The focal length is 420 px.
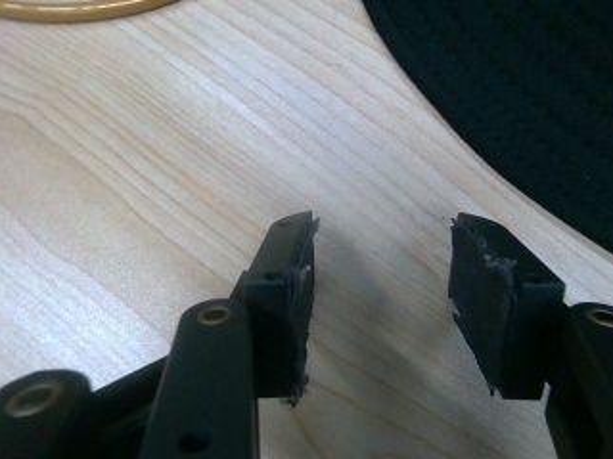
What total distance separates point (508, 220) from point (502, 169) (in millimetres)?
16

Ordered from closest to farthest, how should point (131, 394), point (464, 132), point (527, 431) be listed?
point (131, 394) → point (527, 431) → point (464, 132)

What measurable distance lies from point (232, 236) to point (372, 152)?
1.91 inches

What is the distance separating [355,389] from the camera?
105mm

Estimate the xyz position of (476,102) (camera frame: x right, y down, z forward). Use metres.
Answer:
(0.052, -0.039, 0.123)

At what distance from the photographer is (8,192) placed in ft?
0.41

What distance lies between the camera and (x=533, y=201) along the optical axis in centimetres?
11.9

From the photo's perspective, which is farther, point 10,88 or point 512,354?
point 10,88

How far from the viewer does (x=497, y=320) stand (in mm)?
73

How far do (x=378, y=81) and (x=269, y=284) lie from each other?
0.09 m

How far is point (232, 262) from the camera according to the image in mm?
117

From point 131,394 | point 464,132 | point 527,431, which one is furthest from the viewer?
point 464,132

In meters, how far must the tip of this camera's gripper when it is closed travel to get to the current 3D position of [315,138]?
0.04

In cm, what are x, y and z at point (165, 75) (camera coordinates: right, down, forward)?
(-4.5, -4.9, 13.7)

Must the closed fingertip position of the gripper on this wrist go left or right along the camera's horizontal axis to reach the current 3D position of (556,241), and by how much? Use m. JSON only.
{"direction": "right", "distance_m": 0.054}

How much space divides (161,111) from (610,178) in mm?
134

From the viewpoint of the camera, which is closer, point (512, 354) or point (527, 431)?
point (512, 354)

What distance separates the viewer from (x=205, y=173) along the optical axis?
0.13 meters

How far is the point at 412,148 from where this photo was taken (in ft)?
0.41

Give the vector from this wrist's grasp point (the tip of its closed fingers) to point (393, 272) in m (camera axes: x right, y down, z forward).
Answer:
(0.006, 0.006, 0.003)

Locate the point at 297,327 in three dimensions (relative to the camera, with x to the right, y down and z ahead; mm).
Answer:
(-1, 18, 77)

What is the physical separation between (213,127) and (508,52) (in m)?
0.09

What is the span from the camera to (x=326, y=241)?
0.387 ft

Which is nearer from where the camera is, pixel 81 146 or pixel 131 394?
pixel 131 394

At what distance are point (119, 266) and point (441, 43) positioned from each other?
0.384 feet

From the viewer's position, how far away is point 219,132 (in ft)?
0.43

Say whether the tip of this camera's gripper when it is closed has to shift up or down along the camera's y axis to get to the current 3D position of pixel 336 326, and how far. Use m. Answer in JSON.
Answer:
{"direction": "down", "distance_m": 0.019}
